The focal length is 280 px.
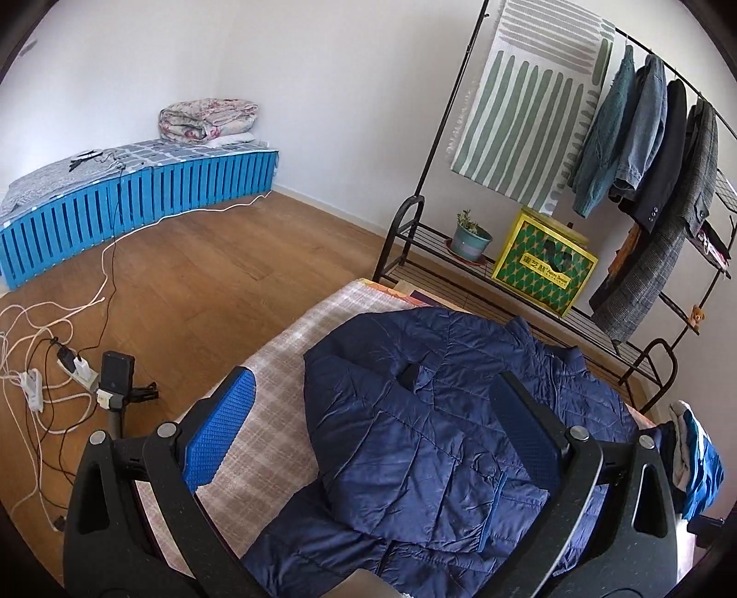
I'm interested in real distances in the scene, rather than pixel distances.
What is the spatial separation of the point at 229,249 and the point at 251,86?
4.720ft

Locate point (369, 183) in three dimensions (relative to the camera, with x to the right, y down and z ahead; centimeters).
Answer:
(0.7, -61.3, 153.8)

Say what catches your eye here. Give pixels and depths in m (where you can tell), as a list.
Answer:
- jacket (438, 436): 0.316 m
- power strip (90, 380)
- black clothes rack (666, 65)
- blue slatted bed (137, 202): 1.017 m
- plant pot (469, 239): 1.010 m
- yellow-green box (544, 262): 0.860 m

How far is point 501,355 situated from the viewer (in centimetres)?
48.6

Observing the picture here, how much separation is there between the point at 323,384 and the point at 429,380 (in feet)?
0.52

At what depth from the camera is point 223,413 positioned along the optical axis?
8.4 cm

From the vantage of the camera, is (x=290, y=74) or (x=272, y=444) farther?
(x=290, y=74)

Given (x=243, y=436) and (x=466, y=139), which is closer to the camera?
(x=243, y=436)

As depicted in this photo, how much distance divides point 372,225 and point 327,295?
0.71m

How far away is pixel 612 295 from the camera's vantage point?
71.8cm

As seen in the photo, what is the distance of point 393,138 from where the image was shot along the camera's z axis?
136.6cm

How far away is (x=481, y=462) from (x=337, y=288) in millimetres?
904

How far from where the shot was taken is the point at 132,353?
59.1cm

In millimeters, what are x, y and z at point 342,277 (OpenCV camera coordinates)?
(-106, -59, 1203)

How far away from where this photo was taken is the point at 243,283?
99.6cm

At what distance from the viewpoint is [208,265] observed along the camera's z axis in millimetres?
1018

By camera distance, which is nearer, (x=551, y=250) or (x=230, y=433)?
(x=230, y=433)

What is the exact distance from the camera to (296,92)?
147.7 centimetres
